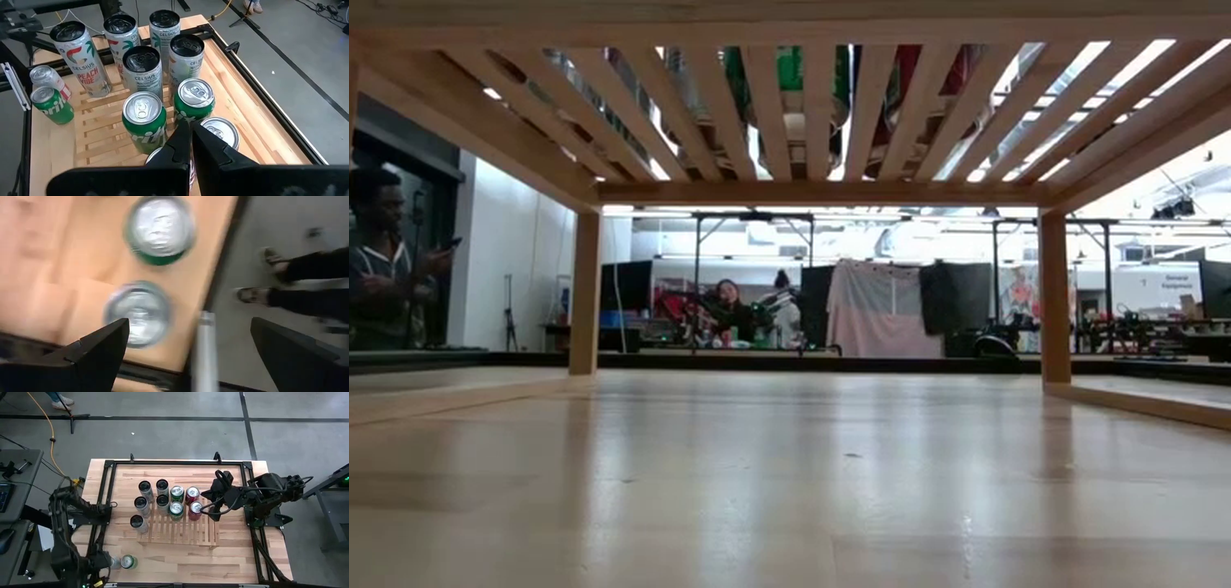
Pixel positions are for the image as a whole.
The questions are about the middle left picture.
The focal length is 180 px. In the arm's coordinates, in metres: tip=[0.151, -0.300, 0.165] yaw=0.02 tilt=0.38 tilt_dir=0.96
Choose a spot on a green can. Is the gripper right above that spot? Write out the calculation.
Green can: at (159, 228)
Going straight down, the gripper lands at: (157, 303)
Offset right in the picture ≈ -0.013 m
Offset up in the picture ≈ 0.074 m
Picture right, in the arm's axes = (cos(yaw), sin(yaw)) = (cos(0.02), sin(0.02)) = (1.000, 0.020)
Picture up, in the arm's axes = (-sin(yaw), cos(yaw)) = (-0.020, 1.000)
Move = offset right · picture right + offset up · picture up = -0.013 · (1.000, 0.020) + 0.074 · (-0.020, 1.000) = (-0.014, 0.074) m
Target = tip + move = (0.151, -0.300) + (-0.014, 0.074) = (0.137, -0.226) m
Distance to move = √((-0.014)² + 0.074²) = 0.075 m
Lined up (within 0.02 m)? 0.075 ≥ 0.02, so no
